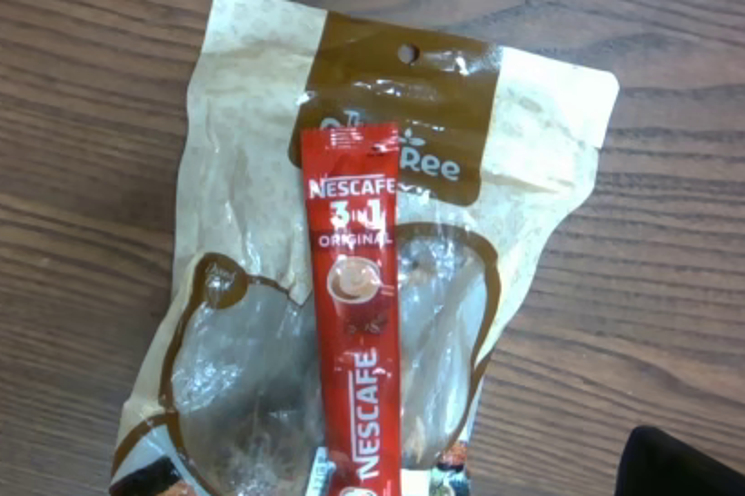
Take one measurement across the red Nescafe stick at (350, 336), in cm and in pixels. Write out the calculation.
Physical size: about 2.7 cm
Endpoints: (318, 337), (396, 336)
Apparent size = sqrt((396 - 318)^2 + (337 - 336)^2) = 78 px
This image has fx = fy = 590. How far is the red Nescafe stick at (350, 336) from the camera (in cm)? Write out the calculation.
Depth = focal length * physical size / apparent size = 590 * 2.7 / 78 = 20.4 cm
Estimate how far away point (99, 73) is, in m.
0.233
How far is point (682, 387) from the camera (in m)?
0.243
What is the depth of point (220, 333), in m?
0.227
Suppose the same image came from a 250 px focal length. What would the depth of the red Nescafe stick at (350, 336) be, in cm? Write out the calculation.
Depth = focal length * physical size / apparent size = 250 * 2.7 / 78 = 8.7 cm
